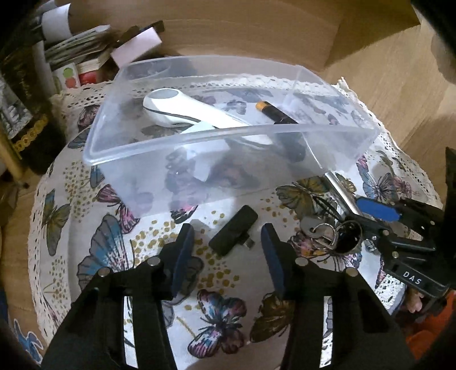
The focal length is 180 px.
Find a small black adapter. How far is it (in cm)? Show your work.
Pixel: (233, 230)
Endpoints: (226, 223), (251, 247)
Apparent size = sqrt((251 - 226)**2 + (247 - 223)**2) = 35 px
Actual size ~ 2.6 cm
Distance from the camera = focal length * actual size / apparent size = 180 * 2.6 / 35 = 13.4 cm
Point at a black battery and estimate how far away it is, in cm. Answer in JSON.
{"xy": [275, 113], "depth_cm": 21.8}
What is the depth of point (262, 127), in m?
0.088
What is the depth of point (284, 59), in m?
0.330
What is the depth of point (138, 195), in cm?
10.0
